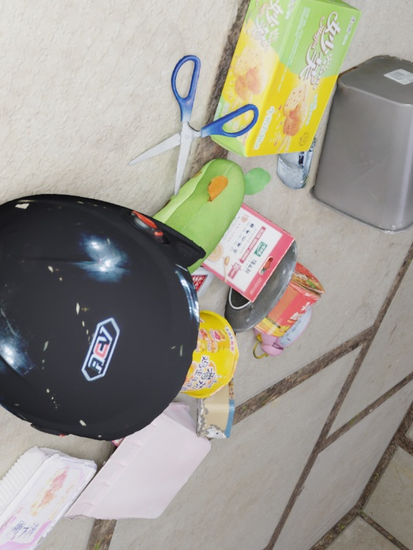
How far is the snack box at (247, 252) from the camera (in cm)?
104.6
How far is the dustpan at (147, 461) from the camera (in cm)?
119.3
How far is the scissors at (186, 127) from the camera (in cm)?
84.0
